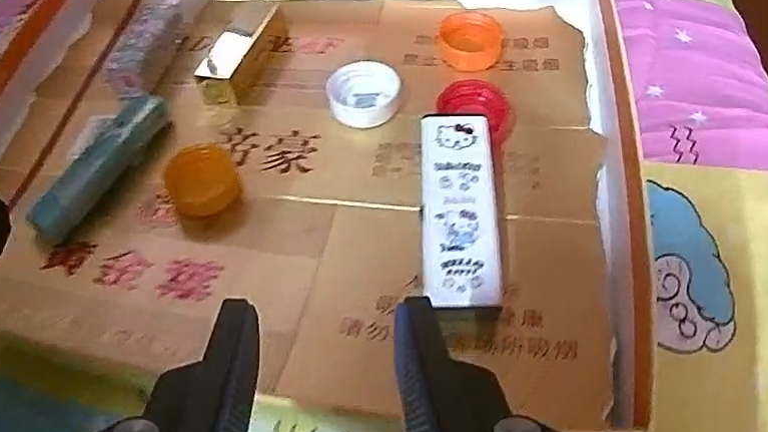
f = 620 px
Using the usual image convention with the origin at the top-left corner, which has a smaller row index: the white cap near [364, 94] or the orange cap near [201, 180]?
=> the white cap
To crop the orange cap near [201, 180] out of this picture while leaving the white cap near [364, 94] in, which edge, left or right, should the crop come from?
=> left
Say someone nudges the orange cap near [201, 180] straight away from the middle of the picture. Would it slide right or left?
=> left
